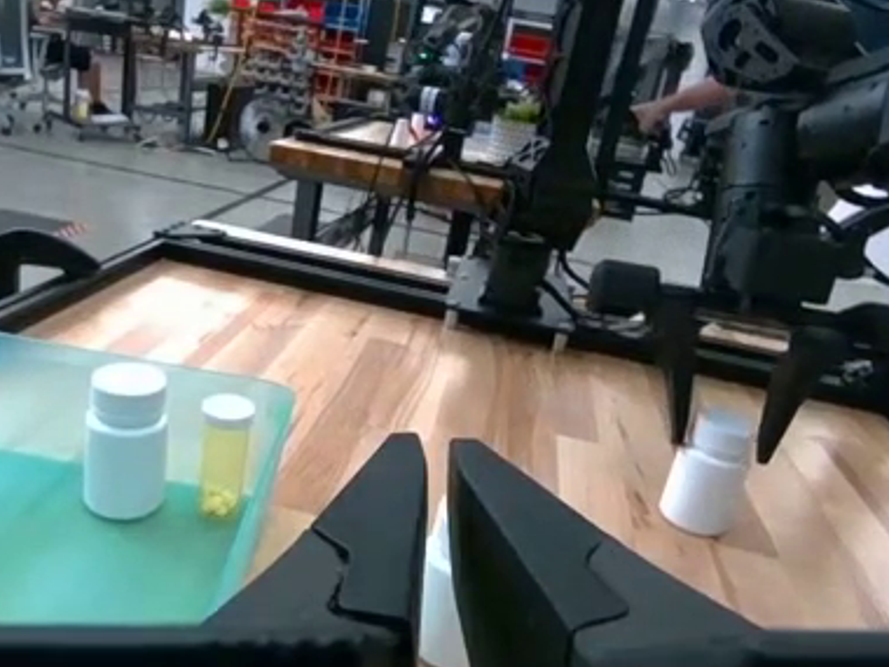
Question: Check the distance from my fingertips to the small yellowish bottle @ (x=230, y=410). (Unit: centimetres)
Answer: I'd put it at 28.3 cm.

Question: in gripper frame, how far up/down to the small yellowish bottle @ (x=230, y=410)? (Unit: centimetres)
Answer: The gripper should go 10.4 cm down.

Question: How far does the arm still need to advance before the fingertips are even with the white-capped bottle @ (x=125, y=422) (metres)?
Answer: 0.234 m forward.

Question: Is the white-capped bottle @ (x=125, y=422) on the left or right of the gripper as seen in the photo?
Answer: Left, I think.

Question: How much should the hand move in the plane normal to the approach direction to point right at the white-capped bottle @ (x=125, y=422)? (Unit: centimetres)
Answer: The gripper should go 13.0 cm left and 10.3 cm down.

